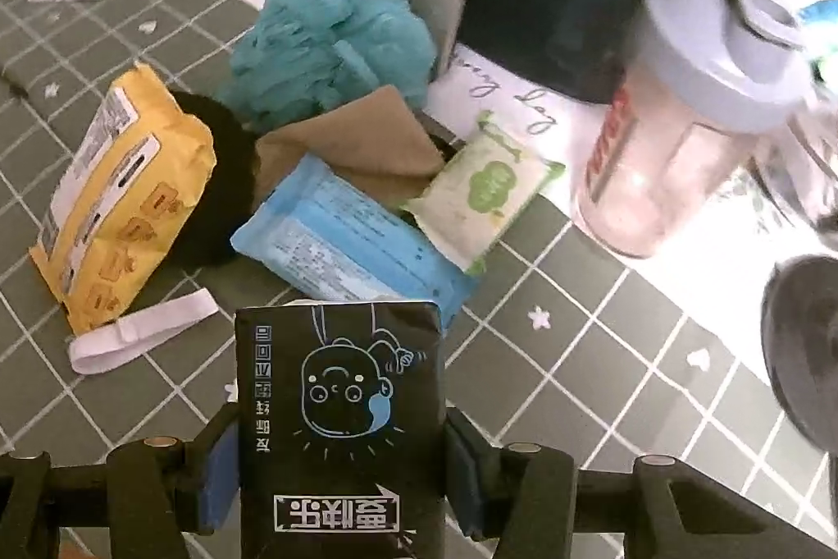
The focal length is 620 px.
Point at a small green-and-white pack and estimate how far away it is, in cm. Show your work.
Location: (494, 178)
Edge pixels: (447, 163), (515, 219)
Span in pixels = √((515 - 447)² + (219 - 163)²) = 88 px
True span ≈ 5.1 cm
Depth = focal length · true span / span in pixels = 620 · 5.1 / 88 = 35.9 cm
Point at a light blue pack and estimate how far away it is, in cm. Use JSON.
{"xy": [325, 237], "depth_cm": 32.9}
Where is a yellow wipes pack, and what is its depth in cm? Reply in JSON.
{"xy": [143, 162], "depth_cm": 27.7}
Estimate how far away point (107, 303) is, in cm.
30.8
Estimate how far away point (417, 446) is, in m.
0.125
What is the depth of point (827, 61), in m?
0.267
